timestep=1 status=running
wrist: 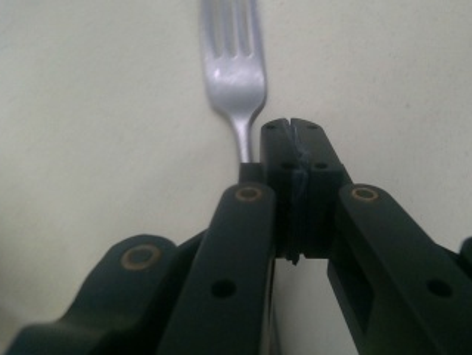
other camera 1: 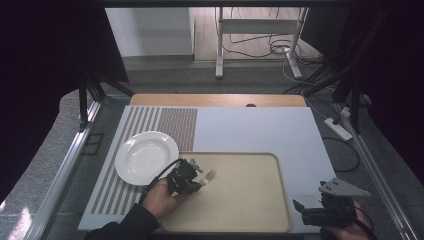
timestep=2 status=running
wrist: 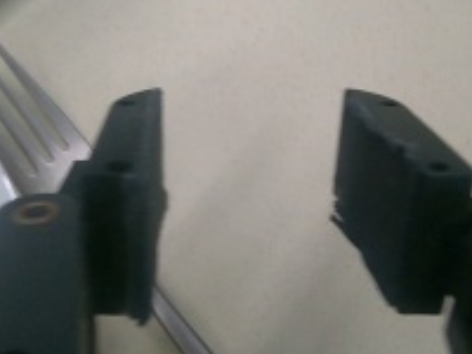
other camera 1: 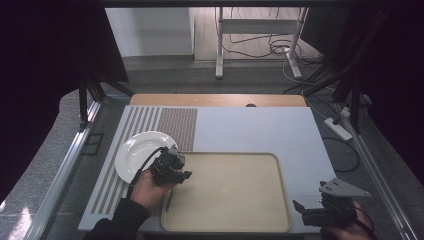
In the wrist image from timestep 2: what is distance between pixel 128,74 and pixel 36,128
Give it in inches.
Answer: approximately 1.3 inches
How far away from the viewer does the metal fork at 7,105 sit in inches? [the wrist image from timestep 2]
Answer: approximately 6.2 inches
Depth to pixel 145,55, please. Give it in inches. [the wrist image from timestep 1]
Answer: approximately 4.9 inches
